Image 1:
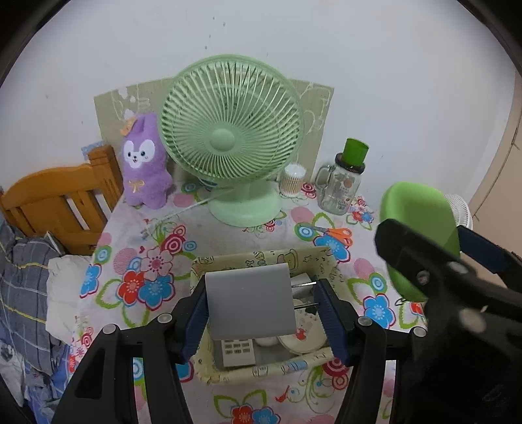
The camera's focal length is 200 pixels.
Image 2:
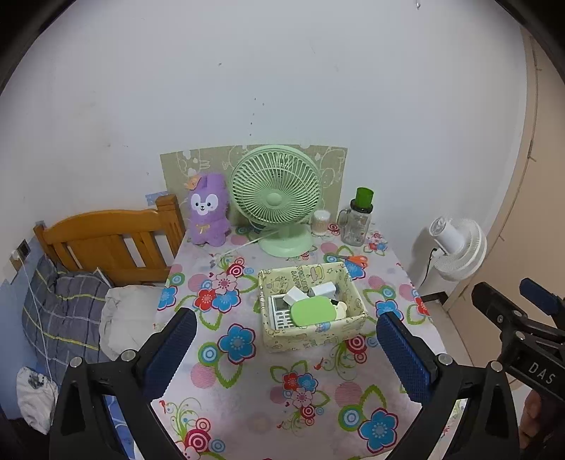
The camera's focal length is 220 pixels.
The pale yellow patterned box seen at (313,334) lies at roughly 0.371 m from the camera.
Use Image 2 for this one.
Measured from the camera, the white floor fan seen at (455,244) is 0.681 m away.
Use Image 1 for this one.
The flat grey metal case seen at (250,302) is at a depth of 0.097 m.
